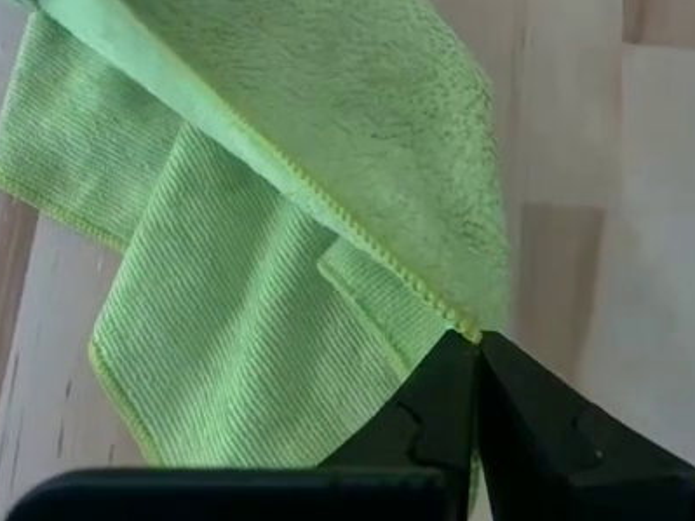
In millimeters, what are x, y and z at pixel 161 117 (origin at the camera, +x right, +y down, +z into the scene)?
(-62, -49, 202)

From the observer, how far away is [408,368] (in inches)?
6.70

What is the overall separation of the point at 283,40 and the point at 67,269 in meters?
0.105

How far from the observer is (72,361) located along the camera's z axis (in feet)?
0.644

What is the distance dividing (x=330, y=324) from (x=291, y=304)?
0.54 inches

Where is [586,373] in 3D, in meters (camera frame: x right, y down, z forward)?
(0.074, 0.035, 0.167)

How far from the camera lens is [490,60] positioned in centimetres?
18.9

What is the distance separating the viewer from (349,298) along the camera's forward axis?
0.181 meters

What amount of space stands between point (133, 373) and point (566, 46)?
179mm

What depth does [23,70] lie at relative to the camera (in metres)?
0.213

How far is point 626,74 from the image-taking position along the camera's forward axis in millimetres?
180

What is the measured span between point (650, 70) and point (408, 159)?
91 mm

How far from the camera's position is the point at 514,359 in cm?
8.8

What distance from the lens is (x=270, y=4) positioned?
0.193m

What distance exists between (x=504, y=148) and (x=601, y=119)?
0.114 feet

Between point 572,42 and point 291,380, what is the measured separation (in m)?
0.146

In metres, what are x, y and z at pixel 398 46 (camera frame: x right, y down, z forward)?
(0.017, -0.070, 0.183)

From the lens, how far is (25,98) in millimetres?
212
